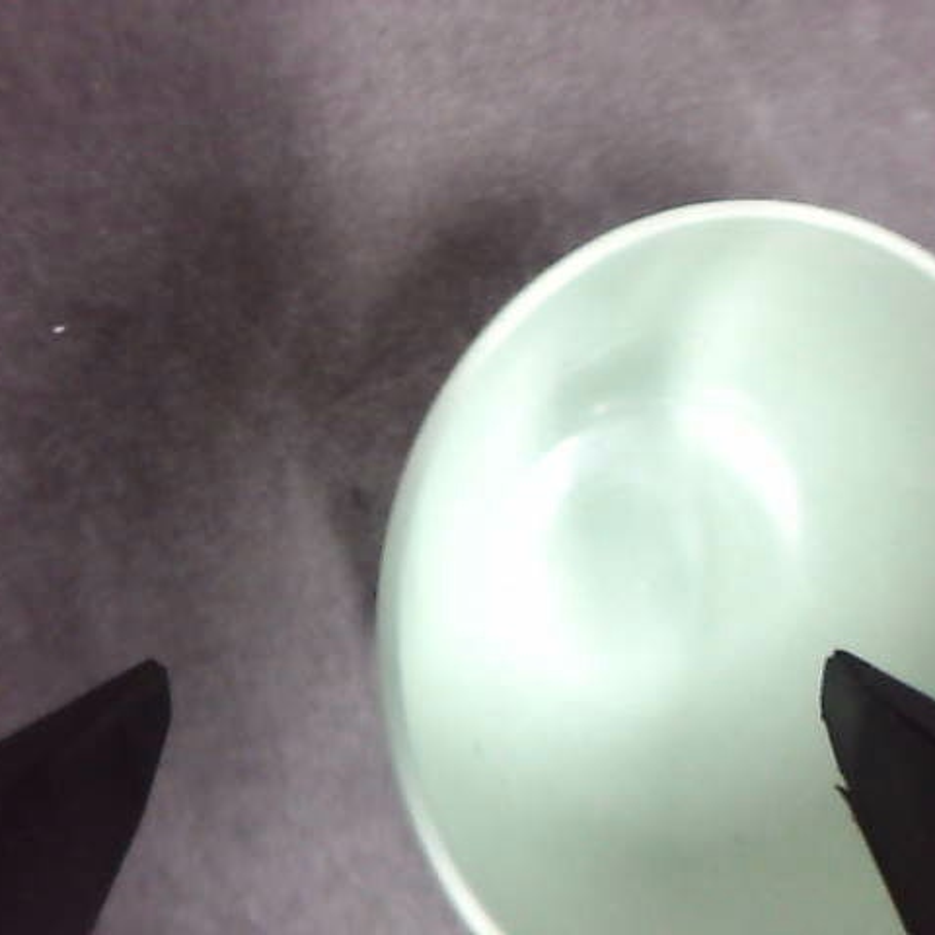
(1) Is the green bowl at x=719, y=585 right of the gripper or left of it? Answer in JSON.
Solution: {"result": "right"}
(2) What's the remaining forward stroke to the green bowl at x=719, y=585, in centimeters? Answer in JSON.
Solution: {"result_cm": 7}
